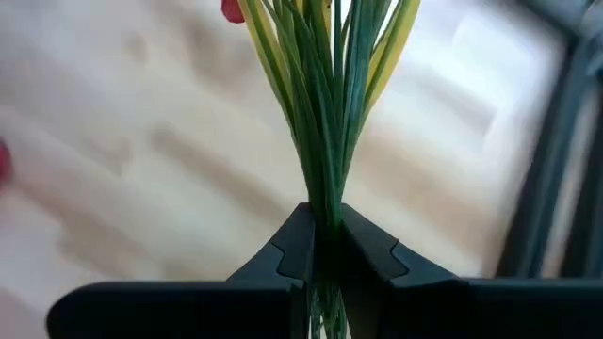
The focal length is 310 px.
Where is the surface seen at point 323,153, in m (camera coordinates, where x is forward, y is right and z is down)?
(0.089, 0.007, -0.004)

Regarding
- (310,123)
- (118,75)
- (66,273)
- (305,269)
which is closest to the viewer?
(305,269)

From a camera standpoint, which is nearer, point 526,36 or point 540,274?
point 540,274

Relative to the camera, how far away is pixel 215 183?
0.217m

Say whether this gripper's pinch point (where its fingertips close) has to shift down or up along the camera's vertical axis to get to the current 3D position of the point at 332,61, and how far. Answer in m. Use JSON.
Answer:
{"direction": "up", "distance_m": 0.049}

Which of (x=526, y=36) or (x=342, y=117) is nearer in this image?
(x=342, y=117)

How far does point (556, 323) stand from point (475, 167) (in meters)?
0.264

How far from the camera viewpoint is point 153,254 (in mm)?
196

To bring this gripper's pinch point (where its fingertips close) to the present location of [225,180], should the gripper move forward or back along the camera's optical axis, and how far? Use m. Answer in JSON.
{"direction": "forward", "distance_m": 0.110}

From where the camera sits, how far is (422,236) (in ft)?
0.786

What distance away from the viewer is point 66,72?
216mm

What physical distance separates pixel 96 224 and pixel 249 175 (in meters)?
0.102

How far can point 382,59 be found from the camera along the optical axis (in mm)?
93

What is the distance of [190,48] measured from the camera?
9.52 inches

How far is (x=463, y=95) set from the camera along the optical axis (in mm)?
288

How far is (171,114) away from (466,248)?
25.2cm

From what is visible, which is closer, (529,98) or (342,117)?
(342,117)

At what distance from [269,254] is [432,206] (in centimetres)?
21.5

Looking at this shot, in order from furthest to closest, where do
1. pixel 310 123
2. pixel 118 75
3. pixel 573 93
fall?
1. pixel 573 93
2. pixel 118 75
3. pixel 310 123

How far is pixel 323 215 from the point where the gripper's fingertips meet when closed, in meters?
0.016

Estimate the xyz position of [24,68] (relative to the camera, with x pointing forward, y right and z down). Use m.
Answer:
(0.211, -0.192, -0.069)

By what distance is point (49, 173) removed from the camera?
7.72 inches

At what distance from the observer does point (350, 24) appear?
87mm

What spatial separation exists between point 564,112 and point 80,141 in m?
0.415

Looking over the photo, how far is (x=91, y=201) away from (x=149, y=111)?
0.237 feet

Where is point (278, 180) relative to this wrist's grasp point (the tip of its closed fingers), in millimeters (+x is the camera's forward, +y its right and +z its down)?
(118, -26, -9)

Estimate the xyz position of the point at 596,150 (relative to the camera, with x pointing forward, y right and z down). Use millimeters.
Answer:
(285, 279, -15)
